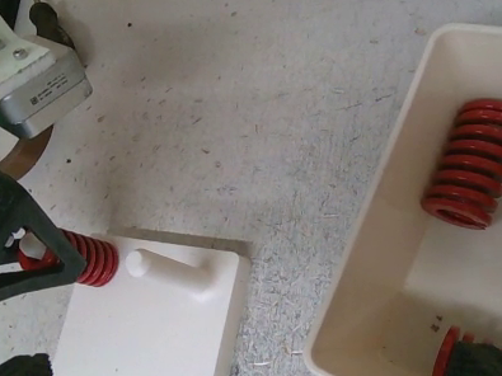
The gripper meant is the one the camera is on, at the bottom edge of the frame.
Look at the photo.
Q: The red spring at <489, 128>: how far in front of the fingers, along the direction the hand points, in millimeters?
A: Roughly 134 millimeters
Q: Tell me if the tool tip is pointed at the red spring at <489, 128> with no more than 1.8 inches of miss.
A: No
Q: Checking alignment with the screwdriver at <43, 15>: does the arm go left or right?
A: Left
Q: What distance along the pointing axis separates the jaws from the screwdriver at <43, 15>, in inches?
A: Roughly 15.1 inches
